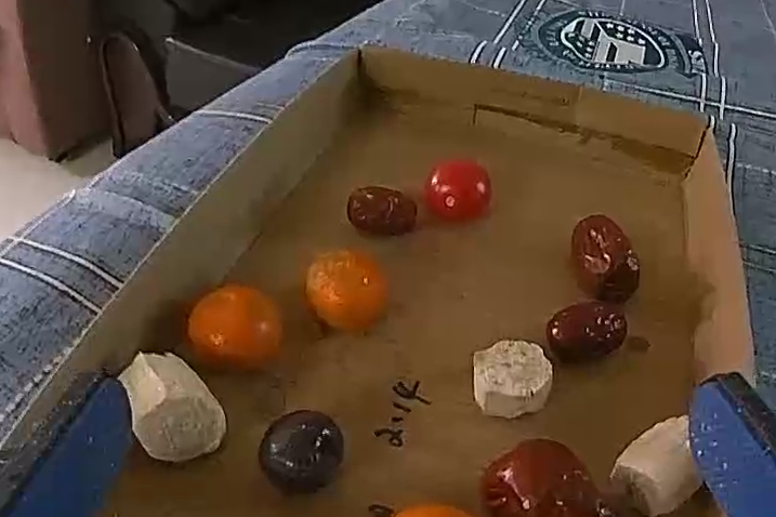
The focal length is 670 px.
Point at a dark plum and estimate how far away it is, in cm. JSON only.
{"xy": [300, 452], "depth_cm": 18.2}
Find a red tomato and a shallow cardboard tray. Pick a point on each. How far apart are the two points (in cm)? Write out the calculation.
Red tomato: pixel (459, 189), depth ≈ 28.8 cm
Shallow cardboard tray: pixel (721, 274), depth ≈ 25.2 cm
Gap in the image plane ≈ 11.2 cm
Depth gap = 28.8 − 25.2 = 3.6 cm
Total distance = √(gap in the image plane² + depth gap²) = √(11.2² + 3.6²) = 11.8 cm
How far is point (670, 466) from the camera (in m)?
0.178
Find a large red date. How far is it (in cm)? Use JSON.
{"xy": [555, 506], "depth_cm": 16.5}
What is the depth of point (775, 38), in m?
0.549
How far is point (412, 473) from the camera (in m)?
0.196
